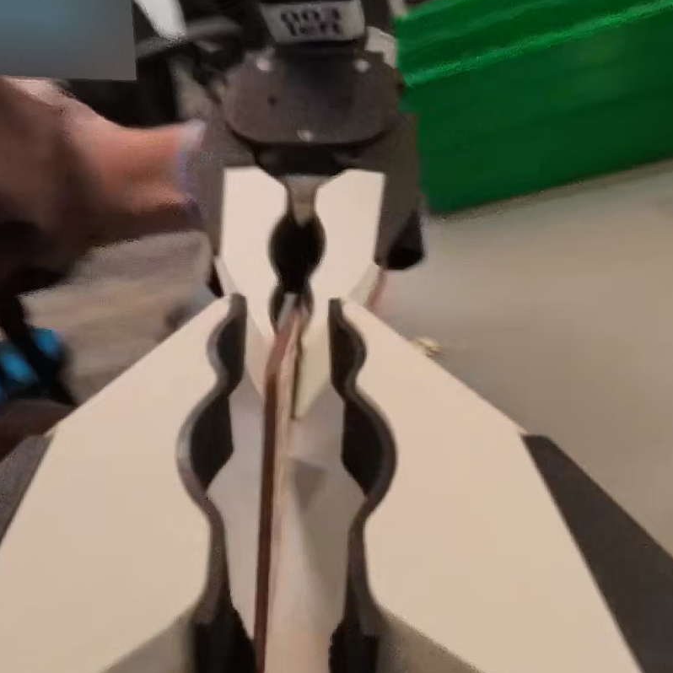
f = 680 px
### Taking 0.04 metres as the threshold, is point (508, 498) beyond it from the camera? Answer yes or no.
yes

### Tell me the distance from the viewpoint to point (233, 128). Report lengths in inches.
The depth is 11.0 inches.

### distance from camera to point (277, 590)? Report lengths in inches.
Its depth is about 10.9 inches.

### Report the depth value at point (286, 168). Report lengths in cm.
Approximately 28.5 centimetres.

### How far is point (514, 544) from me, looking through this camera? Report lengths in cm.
7.8 centimetres or so.

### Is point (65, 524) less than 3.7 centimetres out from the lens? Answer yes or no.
no

